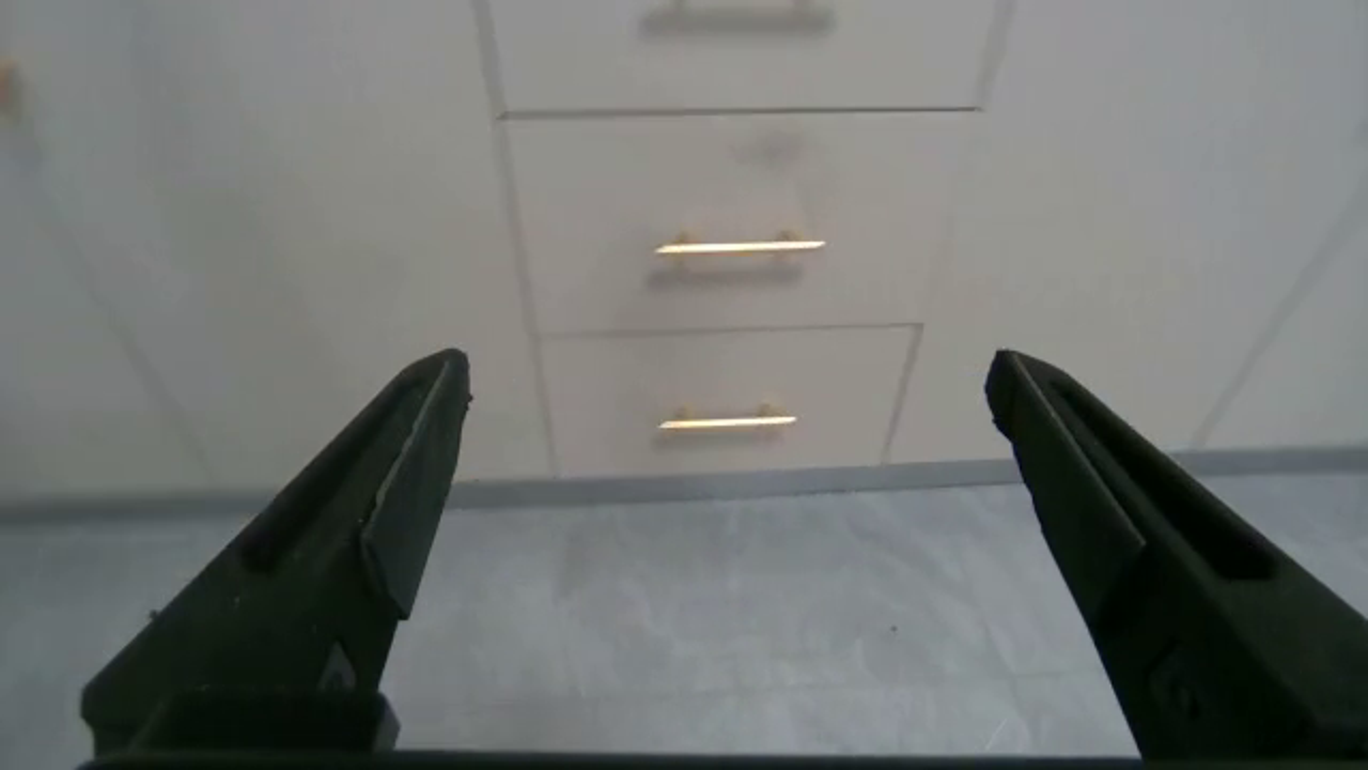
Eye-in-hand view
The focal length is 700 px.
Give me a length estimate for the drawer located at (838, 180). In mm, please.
That's around 362mm.
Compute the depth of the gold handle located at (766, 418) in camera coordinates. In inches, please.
The gold handle located at (766, 418) sits about 28.1in away.
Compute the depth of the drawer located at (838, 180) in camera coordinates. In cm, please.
Close to 57.0cm.
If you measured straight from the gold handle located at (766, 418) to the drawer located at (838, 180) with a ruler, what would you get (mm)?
Roughly 251mm.
